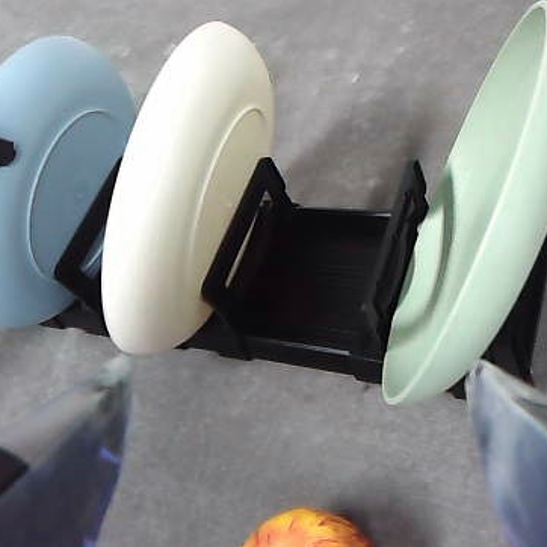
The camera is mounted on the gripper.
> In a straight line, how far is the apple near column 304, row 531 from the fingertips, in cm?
It measures 19.8 centimeters.
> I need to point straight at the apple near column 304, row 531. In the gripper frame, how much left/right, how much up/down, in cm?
You'd move 0.1 centimeters to the right and 15.4 centimeters down.
